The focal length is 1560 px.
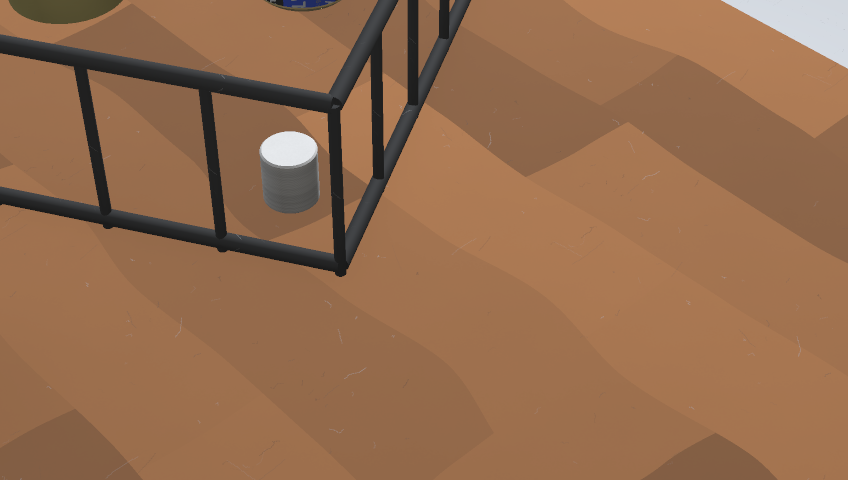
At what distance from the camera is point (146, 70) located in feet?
1.877

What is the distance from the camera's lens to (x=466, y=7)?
74.4 cm

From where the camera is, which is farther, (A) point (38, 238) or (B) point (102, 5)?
(B) point (102, 5)

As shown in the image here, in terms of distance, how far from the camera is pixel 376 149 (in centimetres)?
63.7

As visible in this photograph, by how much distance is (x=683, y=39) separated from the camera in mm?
736

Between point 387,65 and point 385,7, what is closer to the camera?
point 385,7

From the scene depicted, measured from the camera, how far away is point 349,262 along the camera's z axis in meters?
0.616

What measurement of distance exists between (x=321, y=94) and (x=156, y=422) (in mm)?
132

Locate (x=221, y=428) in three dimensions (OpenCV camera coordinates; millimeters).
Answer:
(-73, 68, 561)

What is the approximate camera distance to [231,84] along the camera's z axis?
56.6cm

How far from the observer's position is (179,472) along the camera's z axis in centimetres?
54.6

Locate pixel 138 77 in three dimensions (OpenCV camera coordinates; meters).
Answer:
(-0.105, -0.060, 0.575)

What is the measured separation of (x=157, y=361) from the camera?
1.917 feet

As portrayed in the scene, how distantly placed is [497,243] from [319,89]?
12.7 cm

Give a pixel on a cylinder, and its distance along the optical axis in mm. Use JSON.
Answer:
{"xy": [290, 172], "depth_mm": 628}

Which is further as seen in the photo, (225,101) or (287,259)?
(225,101)

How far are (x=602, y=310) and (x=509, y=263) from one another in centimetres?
4.4

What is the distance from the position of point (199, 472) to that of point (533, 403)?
0.123 metres
